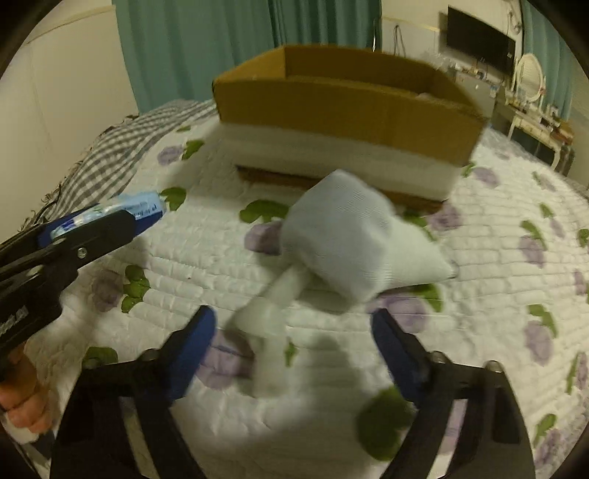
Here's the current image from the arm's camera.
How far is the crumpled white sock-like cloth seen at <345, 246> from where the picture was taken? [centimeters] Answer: about 12.5 centimeters
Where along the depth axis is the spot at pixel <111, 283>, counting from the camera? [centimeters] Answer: about 15.5 centimeters
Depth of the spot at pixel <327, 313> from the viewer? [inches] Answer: about 5.8 inches
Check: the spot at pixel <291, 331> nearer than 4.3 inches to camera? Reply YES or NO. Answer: NO
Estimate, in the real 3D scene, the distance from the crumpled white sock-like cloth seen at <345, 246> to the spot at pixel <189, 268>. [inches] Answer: about 4.8 inches
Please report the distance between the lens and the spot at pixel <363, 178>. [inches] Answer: about 6.9 inches
